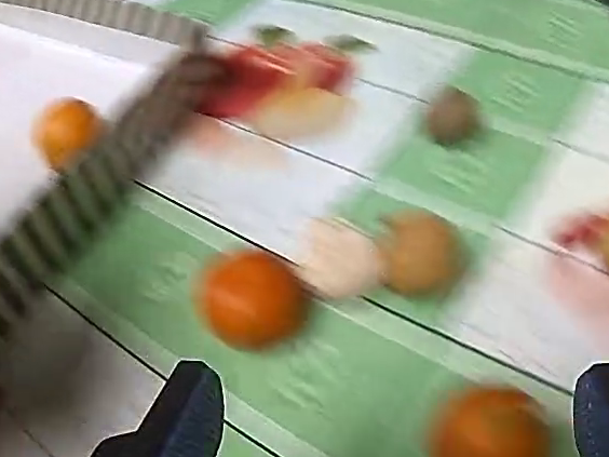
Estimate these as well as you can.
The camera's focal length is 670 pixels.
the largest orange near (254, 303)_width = 3.2cm
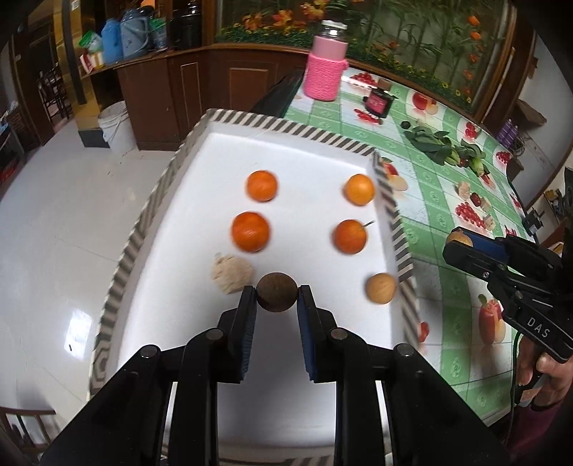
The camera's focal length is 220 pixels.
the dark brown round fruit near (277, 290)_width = 2.2cm
